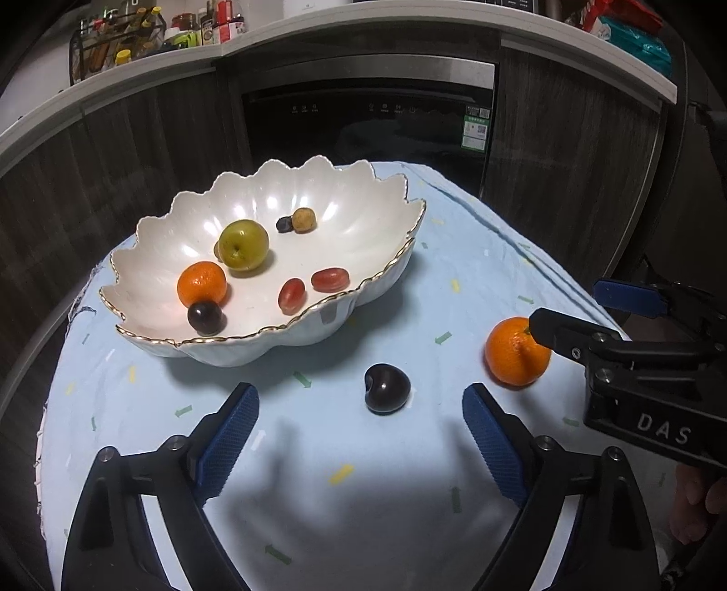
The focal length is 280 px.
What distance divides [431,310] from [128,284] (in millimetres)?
257

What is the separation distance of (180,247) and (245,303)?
124 mm

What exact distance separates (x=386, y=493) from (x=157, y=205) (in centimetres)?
68.3

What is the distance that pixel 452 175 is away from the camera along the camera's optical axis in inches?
18.29

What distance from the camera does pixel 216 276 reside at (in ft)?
0.66

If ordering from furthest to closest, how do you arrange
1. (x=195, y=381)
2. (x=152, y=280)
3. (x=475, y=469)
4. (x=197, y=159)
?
(x=197, y=159), (x=152, y=280), (x=195, y=381), (x=475, y=469)

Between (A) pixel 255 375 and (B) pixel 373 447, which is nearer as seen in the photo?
(B) pixel 373 447

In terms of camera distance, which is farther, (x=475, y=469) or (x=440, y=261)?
(x=440, y=261)

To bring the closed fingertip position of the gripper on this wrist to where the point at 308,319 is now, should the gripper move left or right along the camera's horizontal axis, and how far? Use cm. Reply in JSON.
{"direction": "left", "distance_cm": 2.3}

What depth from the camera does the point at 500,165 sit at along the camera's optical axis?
0.40 metres

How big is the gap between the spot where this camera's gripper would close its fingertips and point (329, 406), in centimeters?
4.2

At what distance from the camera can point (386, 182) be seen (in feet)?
0.83

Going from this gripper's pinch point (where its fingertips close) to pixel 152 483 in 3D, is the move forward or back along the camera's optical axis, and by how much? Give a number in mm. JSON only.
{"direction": "back", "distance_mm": 79}

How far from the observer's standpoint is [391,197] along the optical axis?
245mm

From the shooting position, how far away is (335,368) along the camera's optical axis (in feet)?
0.59

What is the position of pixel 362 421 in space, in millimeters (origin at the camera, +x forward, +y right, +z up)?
(154, 2, -64)

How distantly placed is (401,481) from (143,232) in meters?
0.32

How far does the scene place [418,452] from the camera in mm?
139

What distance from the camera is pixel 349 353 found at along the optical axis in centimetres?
18.9

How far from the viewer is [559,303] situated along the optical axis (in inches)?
8.03

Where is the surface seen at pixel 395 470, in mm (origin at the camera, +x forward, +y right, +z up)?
(132, 20, -86)

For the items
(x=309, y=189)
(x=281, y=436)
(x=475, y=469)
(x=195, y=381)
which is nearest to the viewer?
(x=475, y=469)

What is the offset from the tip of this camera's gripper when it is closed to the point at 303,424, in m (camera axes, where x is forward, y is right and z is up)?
(0.023, -0.032, -0.032)

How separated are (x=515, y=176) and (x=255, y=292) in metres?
0.47

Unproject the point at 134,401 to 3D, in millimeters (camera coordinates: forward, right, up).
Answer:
(156, -174, -70)

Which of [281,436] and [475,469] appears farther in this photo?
[281,436]

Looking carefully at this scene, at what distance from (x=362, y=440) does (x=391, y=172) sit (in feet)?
1.29
